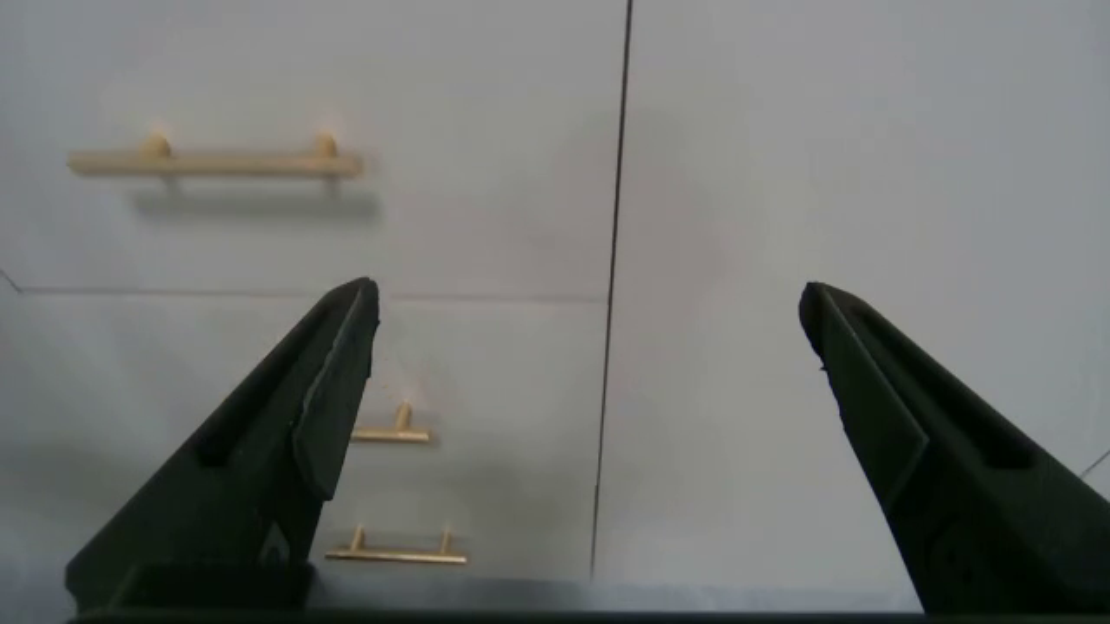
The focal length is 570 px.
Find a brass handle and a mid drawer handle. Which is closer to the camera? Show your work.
Brass handle: at (368, 434), depth ≈ 45.2 cm
Mid drawer handle: at (151, 162), depth ≈ 27.4 cm
Compare the depths: 27.4 < 45.2
Answer: mid drawer handle
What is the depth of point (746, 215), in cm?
30.7
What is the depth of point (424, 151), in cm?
28.2
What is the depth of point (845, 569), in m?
0.680
